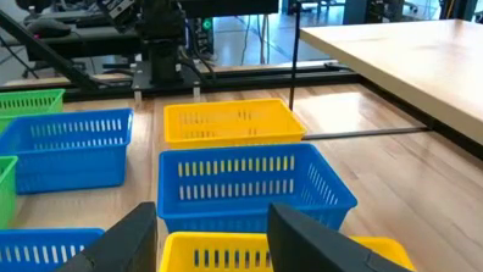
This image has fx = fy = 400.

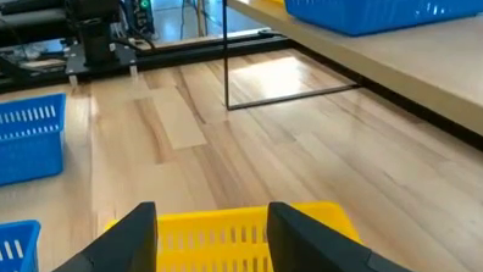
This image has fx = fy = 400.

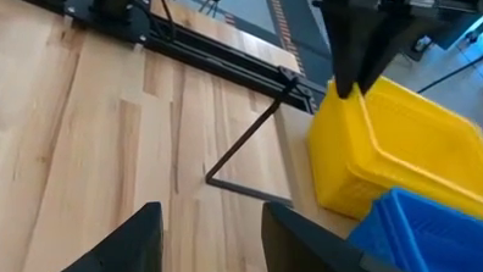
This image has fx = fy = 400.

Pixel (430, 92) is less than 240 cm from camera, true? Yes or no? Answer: no
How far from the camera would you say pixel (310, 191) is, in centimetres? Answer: approx. 34.3 cm
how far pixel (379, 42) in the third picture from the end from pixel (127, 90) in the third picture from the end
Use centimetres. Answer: approx. 45.7 cm
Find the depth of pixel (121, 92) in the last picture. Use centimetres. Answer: approx. 51.4 cm
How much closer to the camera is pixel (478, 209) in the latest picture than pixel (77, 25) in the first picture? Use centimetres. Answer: 73.7 cm
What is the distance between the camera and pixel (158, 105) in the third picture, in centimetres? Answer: approx. 53.5 cm
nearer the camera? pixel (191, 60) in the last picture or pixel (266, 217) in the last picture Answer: pixel (266, 217) in the last picture
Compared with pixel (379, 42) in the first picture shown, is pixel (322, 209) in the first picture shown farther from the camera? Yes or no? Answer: no
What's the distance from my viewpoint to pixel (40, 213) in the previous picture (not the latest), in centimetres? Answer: approx. 34.7 cm
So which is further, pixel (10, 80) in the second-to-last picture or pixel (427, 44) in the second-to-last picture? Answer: pixel (10, 80) in the second-to-last picture
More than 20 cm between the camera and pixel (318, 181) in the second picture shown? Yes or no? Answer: yes
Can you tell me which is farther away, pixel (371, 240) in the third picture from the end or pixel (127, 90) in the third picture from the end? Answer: pixel (127, 90) in the third picture from the end
